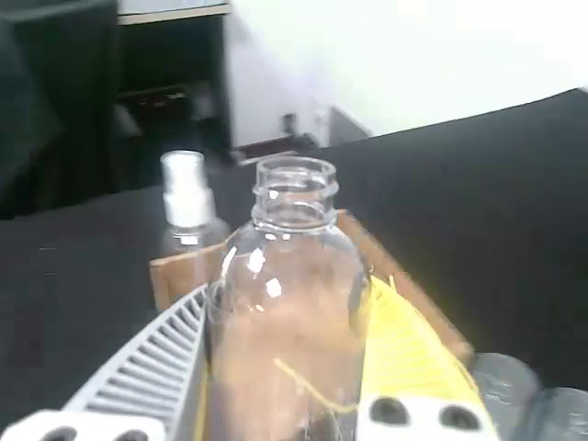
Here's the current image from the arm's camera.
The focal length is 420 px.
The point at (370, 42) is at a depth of 46.8 in.
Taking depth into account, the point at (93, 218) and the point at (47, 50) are 11.5 in apart.
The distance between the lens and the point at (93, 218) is 17.7 in.
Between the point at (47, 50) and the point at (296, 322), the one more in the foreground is the point at (296, 322).
